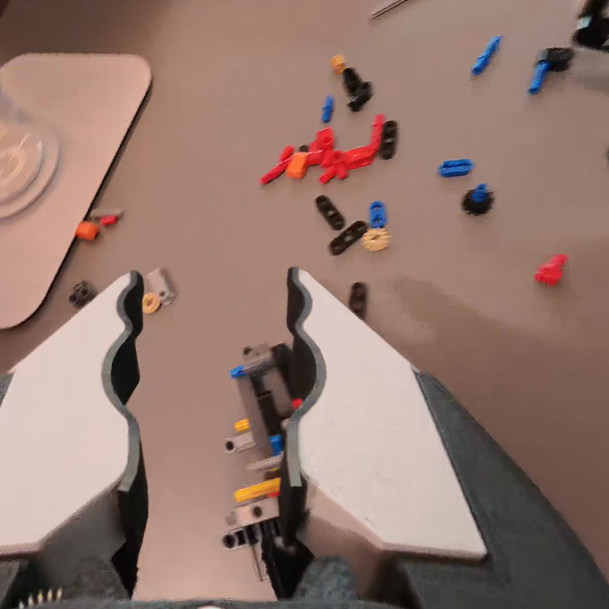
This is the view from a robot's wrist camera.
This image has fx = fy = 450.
(1) what's the real distance the spot at (62, 359) to the spot at (600, 69)
(Unit: inches) Just the number.
Solution: 11.7
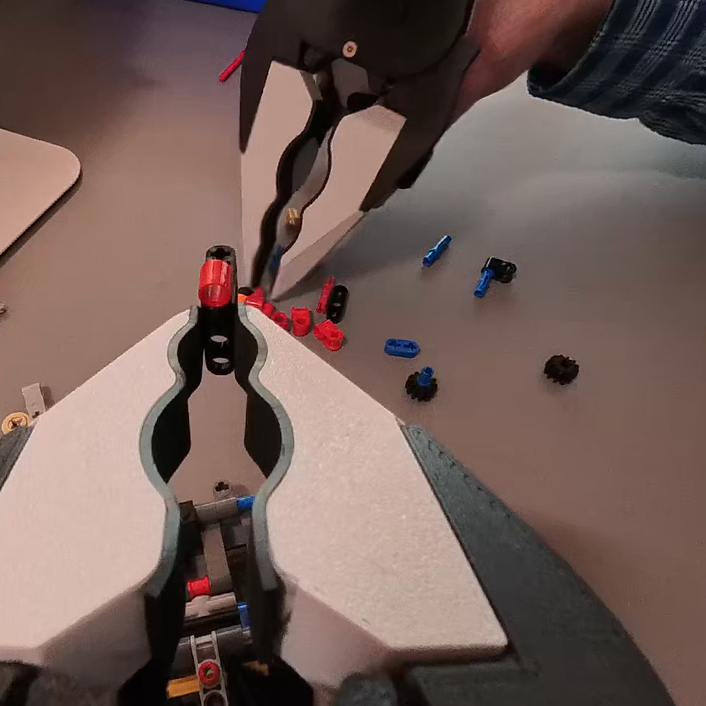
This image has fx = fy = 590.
(2) what's the real distance the spot at (163, 79) to the spot at (692, 204)
(Unit: inches) Just the number.
Solution: 13.8
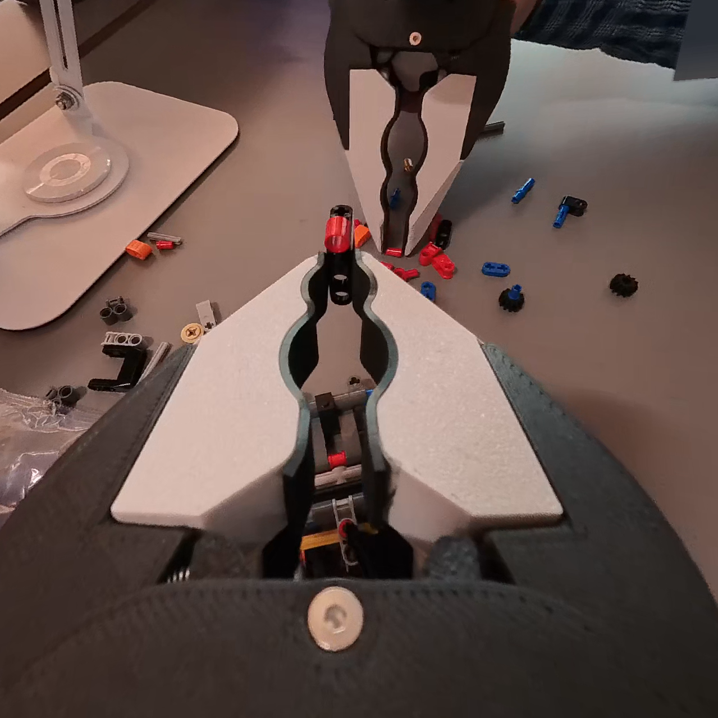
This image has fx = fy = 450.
(3) what's the real distance the spot at (121, 343) to the spot at (449, 429)
(Unit: inches) Just the number.
Solution: 8.8
